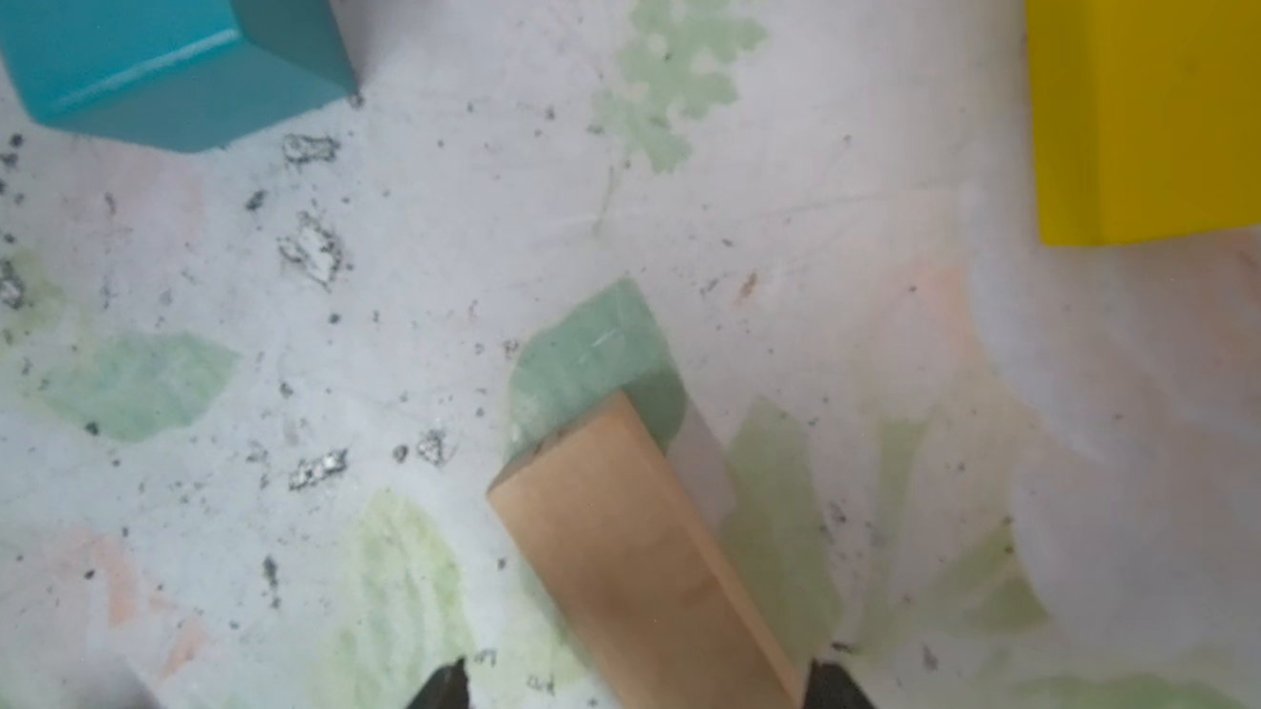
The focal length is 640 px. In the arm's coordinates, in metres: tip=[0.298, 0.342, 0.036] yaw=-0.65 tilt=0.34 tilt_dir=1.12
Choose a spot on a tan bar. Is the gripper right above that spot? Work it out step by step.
Tan bar: at (651, 602)
Where the gripper would land: (633, 666)
Error right in the image: about 0.003 m
Error up in the image: about 0.010 m
Image right, in the arm's axes = (cos(yaw), sin(yaw)) = (cos(-0.65), sin(-0.65)) = (0.796, -0.605)
Image up, in the arm's axes = (-sin(yaw), cos(yaw)) = (0.605, 0.796)
Move = error right * image right + error up * image up = 0.003 * (0.796, -0.605) + 0.010 * (0.605, 0.796) = (0.008, 0.006) m
Target = tip + move = (0.298, 0.342) + (0.008, 0.006) = (0.306, 0.348) m
Length of the move = sqrt(0.008^2 + 0.006^2) = 0.010 m
Lined up (within 0.02 m)? 0.010 < 0.02, so yes
